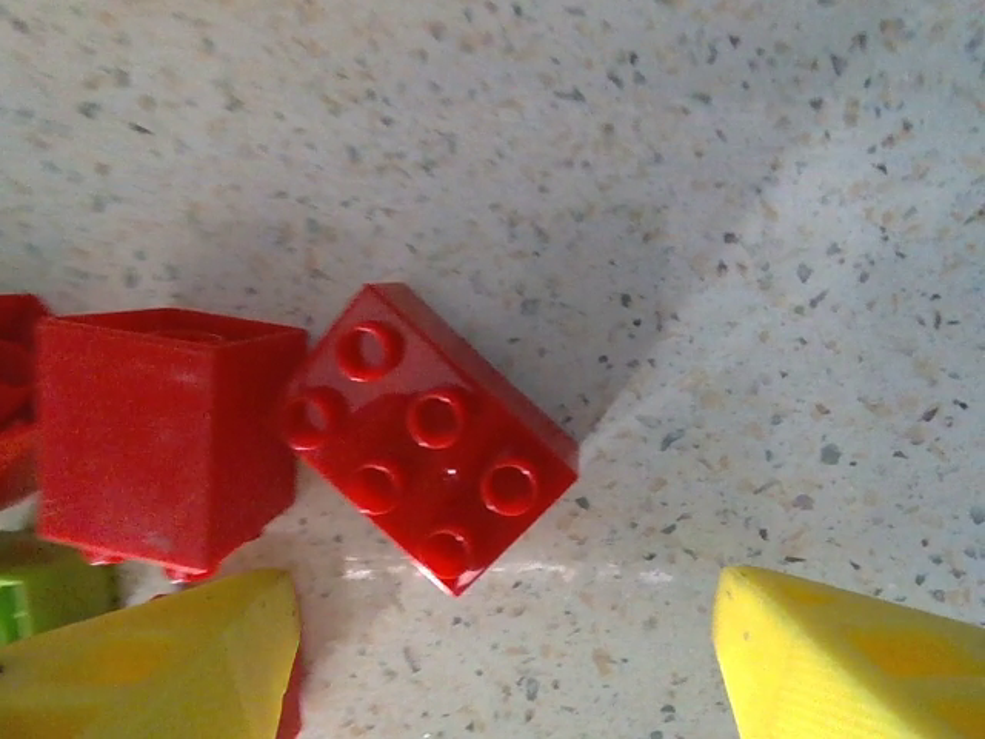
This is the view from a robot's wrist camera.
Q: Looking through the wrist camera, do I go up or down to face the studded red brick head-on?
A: up
